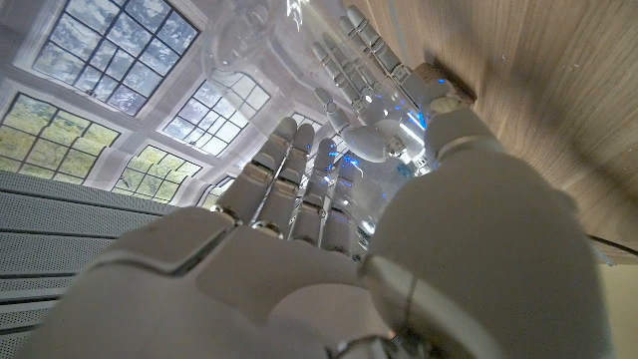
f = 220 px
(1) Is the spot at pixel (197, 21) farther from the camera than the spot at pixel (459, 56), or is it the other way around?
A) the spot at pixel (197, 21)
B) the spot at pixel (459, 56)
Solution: A
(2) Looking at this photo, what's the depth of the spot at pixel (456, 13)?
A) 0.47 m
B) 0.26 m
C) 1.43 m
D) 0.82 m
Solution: B
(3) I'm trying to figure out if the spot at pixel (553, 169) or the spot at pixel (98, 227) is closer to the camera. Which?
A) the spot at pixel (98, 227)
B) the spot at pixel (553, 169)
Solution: B
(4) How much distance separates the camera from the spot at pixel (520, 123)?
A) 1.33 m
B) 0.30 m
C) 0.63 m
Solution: B
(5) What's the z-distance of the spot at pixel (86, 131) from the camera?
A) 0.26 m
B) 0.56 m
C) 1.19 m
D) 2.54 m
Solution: B
